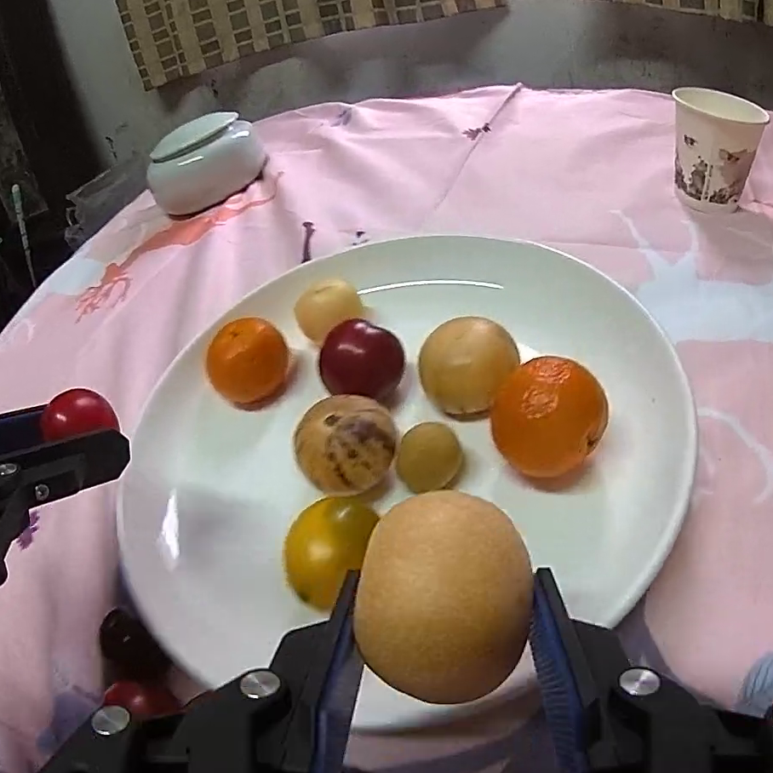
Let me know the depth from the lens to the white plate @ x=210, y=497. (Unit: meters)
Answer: 0.229 meters
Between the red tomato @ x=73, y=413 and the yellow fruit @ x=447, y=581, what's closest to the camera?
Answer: the yellow fruit
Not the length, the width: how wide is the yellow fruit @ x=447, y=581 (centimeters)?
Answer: 3.3 centimeters
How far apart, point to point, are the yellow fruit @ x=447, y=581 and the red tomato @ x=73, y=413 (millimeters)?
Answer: 145 millimeters
